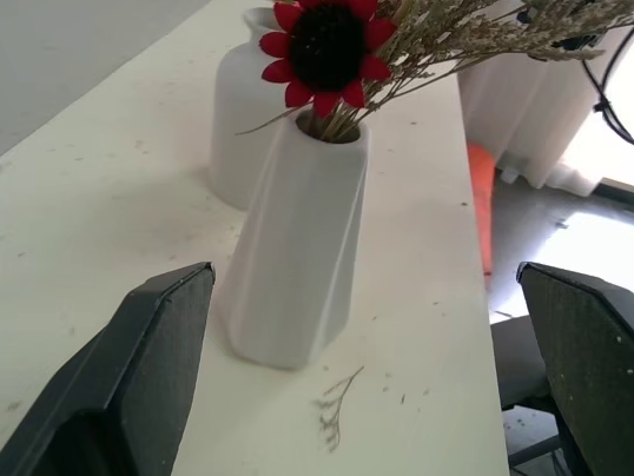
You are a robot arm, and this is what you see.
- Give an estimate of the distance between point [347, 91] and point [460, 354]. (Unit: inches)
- 8.4 inches
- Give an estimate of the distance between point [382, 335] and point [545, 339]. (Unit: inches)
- 8.5 inches
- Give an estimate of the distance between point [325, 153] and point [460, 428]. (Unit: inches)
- 7.2 inches
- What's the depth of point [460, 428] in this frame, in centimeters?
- 26.5 centimeters
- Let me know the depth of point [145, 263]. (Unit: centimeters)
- 29.5 centimeters
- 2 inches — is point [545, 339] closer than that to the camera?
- No
